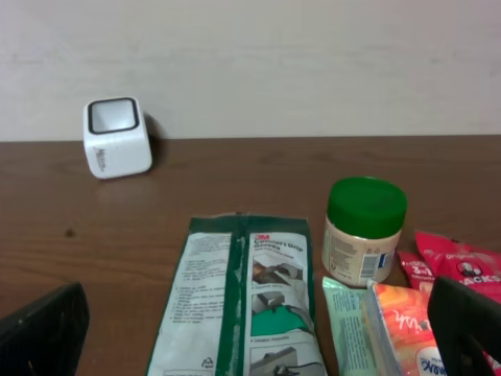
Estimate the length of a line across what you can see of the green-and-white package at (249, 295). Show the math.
True size ≈ 12.7 cm
Opposite edges: (169, 295), (313, 295)
Apparent size = 313 - 169 = 144 px
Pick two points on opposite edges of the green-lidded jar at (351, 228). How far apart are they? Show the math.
True size ≈ 6.0 cm
Opposite edges: (326, 224), (397, 238)
Apparent size = √((397 - 326)² + (238 - 224)²) = 72 px
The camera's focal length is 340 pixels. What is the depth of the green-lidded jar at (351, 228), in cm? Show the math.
Distance = focal length × true size / apparent size = 340 × 6.0 / 72 = 28.3 cm
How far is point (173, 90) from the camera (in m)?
0.581
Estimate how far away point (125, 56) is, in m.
0.554
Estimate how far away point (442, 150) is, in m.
0.560
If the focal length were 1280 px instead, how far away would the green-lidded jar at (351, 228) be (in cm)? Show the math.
Distance = focal length × true size / apparent size = 1280 × 6.0 / 72 = 106.7 cm
